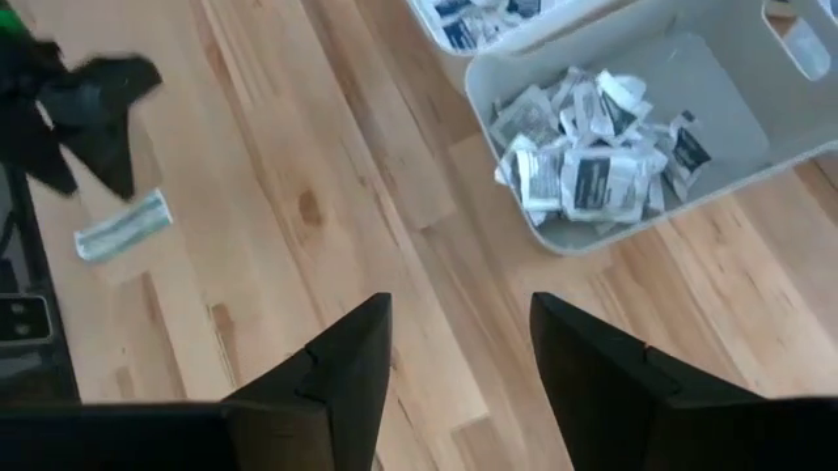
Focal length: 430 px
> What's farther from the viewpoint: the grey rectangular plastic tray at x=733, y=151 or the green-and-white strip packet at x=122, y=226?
The green-and-white strip packet
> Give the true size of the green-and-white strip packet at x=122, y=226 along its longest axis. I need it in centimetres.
Approx. 9.3 cm
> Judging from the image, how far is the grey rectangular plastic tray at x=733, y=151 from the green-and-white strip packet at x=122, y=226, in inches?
Approx. 19.7 in
